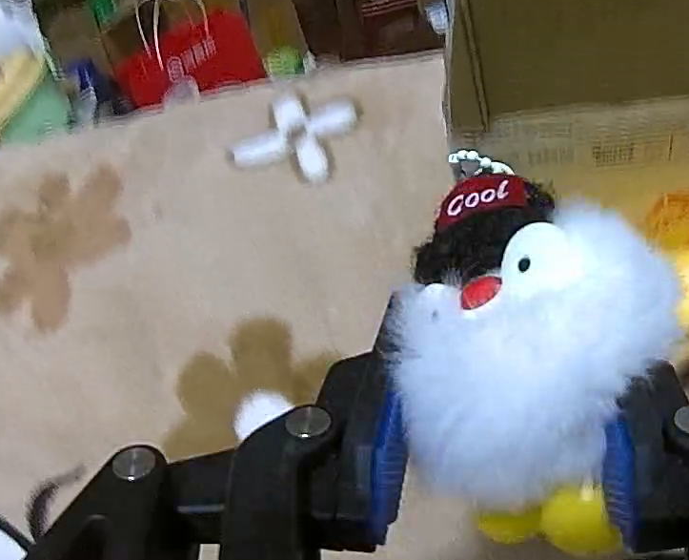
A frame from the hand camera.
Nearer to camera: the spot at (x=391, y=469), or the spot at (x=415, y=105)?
spot at (x=391, y=469)

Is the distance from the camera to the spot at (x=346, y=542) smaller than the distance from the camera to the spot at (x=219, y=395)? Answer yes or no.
Yes

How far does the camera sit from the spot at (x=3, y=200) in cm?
48.8

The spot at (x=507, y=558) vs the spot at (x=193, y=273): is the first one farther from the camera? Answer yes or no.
No

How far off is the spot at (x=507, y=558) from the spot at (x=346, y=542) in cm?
17.6

